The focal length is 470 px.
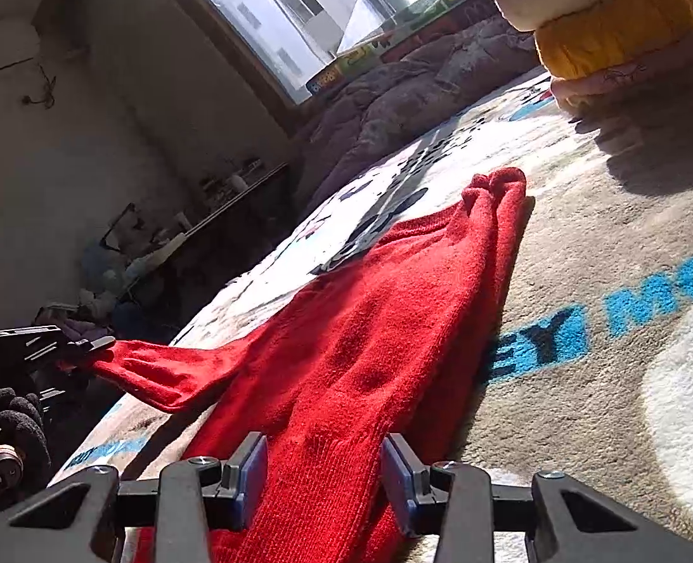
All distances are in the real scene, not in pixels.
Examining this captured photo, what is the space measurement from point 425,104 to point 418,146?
0.343m

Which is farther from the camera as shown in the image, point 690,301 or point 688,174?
point 688,174

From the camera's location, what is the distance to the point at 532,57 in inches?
48.43

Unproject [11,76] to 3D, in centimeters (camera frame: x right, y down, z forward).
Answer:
(-174.0, -115.3, 186.8)

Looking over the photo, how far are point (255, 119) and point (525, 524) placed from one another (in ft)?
7.425

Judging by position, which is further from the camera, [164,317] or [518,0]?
[164,317]

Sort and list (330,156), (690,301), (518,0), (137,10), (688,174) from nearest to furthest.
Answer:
(690,301) → (688,174) → (518,0) → (330,156) → (137,10)

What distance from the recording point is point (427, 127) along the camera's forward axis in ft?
4.714

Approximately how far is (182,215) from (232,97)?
620 millimetres

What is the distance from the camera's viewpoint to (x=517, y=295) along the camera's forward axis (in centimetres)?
25.0

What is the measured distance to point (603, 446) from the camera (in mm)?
134

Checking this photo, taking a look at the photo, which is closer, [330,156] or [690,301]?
[690,301]

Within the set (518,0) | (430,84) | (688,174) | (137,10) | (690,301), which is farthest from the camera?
(137,10)

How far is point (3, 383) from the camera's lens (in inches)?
12.55

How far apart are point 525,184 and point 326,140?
5.065ft

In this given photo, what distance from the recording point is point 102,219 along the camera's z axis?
79.35 inches

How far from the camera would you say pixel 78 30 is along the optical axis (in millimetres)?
2168

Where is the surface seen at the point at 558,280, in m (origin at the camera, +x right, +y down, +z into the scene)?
(0.112, -0.003, 0.233)

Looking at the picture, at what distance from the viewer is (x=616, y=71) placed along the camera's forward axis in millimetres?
385

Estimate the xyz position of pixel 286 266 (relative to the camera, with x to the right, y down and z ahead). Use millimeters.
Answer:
(-108, -28, 859)

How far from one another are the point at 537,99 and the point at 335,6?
1400 millimetres

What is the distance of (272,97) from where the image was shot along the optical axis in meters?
2.052

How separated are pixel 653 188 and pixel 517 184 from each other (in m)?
0.126
